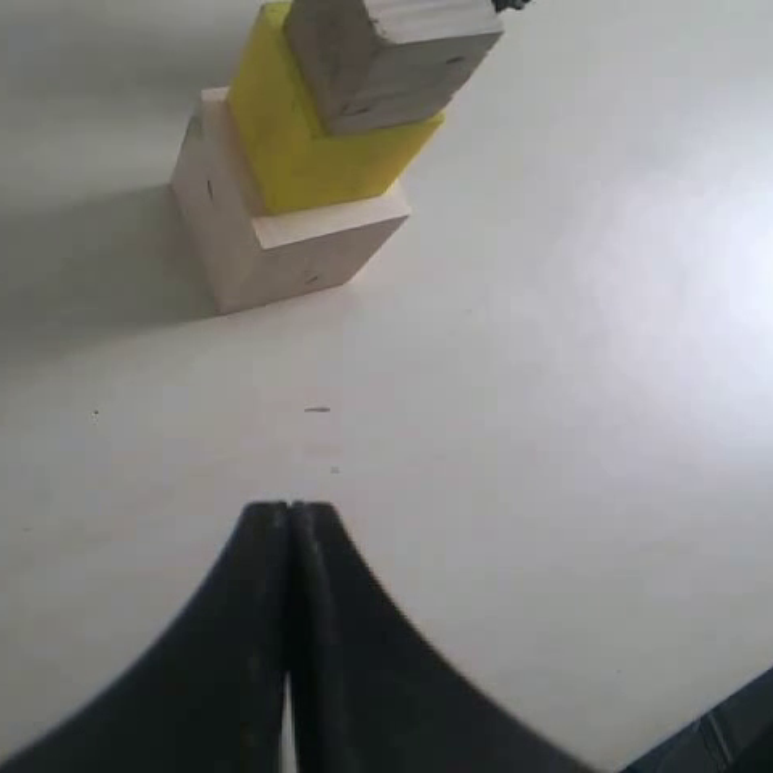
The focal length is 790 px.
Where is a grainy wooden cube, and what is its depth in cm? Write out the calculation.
Pixel: (385, 63)
Edge pixels: (300, 66), (477, 66)
Span in pixels = 477 - 300 = 177 px
True span ≈ 6.3 cm
Depth = focal length * true span / span in pixels = 790 * 6.3 / 177 = 28.1 cm
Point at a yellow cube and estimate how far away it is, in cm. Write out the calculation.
Pixel: (308, 168)
Edge pixels: (236, 75), (389, 188)
Span in pixels = sqrt((389 - 236)^2 + (188 - 75)^2) = 190 px
True span ≈ 8.2 cm
Depth = focal length * true span / span in pixels = 790 * 8.2 / 190 = 34.1 cm
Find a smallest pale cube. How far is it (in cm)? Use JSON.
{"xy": [264, 258], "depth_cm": 35.1}
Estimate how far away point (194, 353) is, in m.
0.398
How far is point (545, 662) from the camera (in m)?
0.397
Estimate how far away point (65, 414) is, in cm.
36.9
